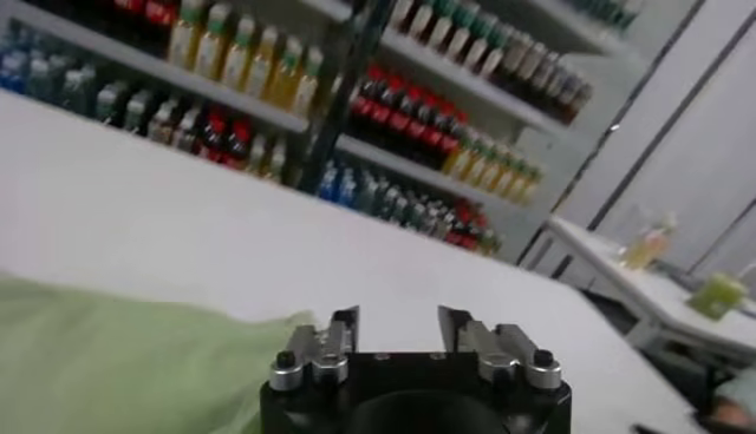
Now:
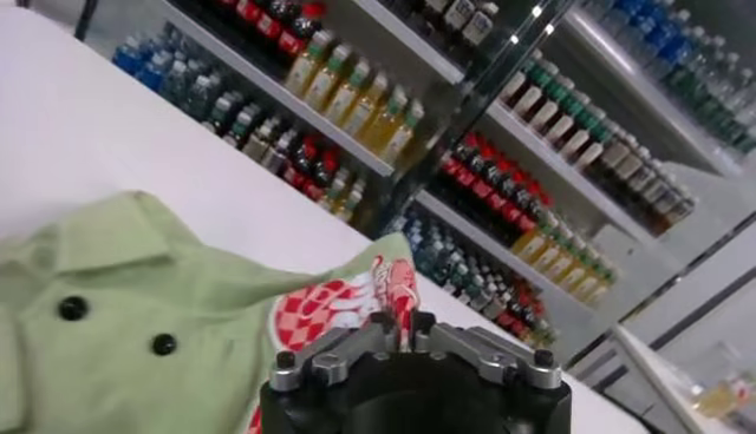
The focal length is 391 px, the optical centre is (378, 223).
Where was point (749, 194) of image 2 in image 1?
[634, 66]
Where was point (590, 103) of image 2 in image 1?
[480, 10]
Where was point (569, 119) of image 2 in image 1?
[465, 31]
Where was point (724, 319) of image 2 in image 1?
[641, 186]
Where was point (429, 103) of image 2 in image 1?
[326, 46]
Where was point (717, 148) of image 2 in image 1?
[602, 30]
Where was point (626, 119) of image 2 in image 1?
[517, 19]
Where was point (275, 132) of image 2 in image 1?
[176, 114]
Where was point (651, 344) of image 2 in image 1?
[588, 227]
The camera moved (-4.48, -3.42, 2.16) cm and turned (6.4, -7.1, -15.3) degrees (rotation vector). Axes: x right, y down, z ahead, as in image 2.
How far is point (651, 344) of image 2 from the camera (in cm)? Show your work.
Same point in image 1: (588, 227)
Lens distortion: small
Without the rotation = (588, 227) rotated by (-6.4, 7.1, 15.3) degrees = (643, 340)
Parallax in x = 643 - 651 = -8 px, too small to triangulate
Estimated depth: about 239.8 cm
